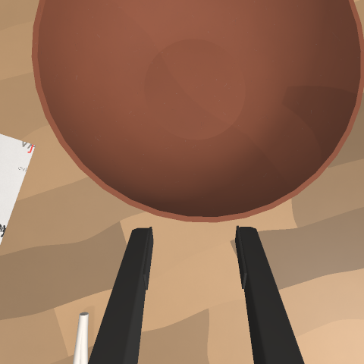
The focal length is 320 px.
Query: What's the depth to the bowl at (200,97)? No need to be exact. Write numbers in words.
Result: twenty-four centimetres
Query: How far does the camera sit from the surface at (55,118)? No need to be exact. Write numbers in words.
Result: seventeen centimetres
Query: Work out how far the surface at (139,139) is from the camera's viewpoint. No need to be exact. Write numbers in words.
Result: twenty-three centimetres
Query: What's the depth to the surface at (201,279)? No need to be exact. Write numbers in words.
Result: twenty-four centimetres
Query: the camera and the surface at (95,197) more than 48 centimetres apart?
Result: no
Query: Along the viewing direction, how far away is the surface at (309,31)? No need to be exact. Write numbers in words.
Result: twenty-one centimetres
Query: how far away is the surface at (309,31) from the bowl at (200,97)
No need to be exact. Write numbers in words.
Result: eight centimetres
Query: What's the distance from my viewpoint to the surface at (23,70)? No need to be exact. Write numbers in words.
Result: twenty-three centimetres
